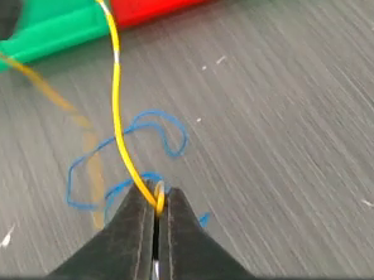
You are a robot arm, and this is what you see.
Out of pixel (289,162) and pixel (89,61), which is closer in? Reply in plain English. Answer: That would be pixel (289,162).
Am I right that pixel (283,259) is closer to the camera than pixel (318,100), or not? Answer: Yes.
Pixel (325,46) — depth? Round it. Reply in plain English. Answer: It's 46 cm away.
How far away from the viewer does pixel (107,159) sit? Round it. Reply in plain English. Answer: Somewhere near 42 cm.
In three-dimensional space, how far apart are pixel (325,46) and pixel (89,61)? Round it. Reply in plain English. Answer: 22 cm or so.
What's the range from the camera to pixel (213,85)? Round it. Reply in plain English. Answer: It's about 45 cm away.
